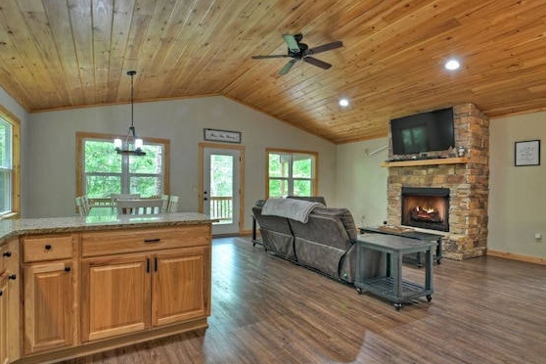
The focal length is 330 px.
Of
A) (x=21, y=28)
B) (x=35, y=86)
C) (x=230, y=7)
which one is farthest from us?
(x=35, y=86)

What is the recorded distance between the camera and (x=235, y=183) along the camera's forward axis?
757 cm

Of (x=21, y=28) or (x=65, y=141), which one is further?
(x=65, y=141)

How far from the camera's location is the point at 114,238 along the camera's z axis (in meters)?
2.33

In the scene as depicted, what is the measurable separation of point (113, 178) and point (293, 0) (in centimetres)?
473

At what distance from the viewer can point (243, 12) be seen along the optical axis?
342cm

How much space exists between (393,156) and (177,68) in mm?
4376

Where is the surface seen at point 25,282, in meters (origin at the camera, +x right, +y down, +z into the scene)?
(-1.53, 0.62, 2.06)

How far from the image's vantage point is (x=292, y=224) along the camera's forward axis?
4608 millimetres

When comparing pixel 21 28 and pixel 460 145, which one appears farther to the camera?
pixel 460 145

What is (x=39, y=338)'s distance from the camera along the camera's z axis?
83.1 inches

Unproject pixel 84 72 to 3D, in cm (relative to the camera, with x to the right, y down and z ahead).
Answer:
(-238, -138, 424)

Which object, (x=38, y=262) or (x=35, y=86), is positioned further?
(x=35, y=86)

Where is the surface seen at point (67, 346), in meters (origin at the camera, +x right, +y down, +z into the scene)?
(-1.37, 1.10, 2.20)

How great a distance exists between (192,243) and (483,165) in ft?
17.1

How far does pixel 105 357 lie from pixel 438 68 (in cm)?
498

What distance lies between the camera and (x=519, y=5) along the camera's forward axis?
323cm

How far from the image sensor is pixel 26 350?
2078 mm

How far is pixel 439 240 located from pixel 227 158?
4.56 meters

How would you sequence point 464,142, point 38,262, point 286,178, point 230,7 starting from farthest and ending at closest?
point 286,178, point 464,142, point 230,7, point 38,262

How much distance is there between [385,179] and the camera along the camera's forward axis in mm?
7581

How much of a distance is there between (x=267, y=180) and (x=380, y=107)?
3078 mm

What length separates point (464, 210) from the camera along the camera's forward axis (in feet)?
17.7
